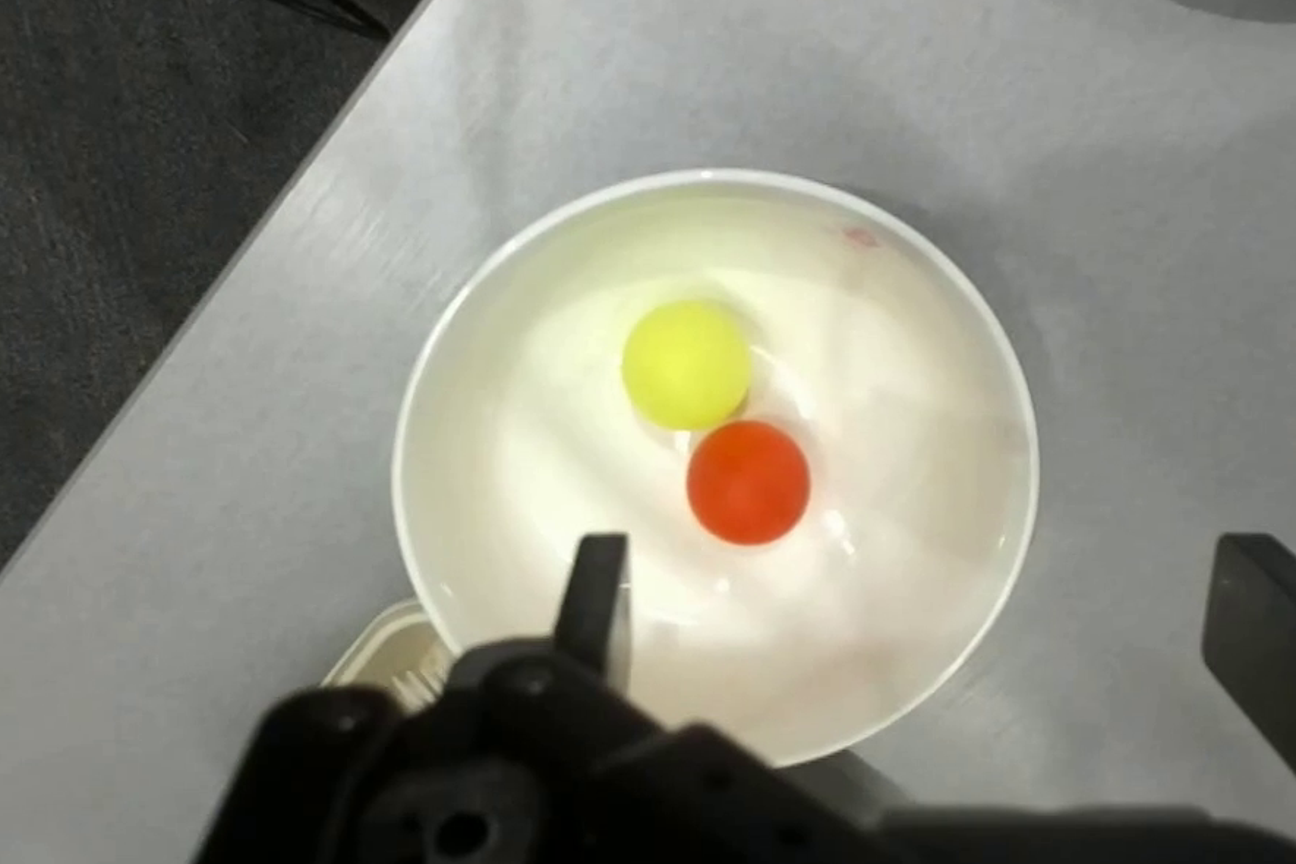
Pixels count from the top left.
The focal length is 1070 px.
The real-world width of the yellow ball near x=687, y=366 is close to 0.039 meters.
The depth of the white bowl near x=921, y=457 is 0.333 meters.
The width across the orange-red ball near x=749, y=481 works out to 0.038 meters.
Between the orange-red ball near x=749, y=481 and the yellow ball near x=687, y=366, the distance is 0.041 meters.
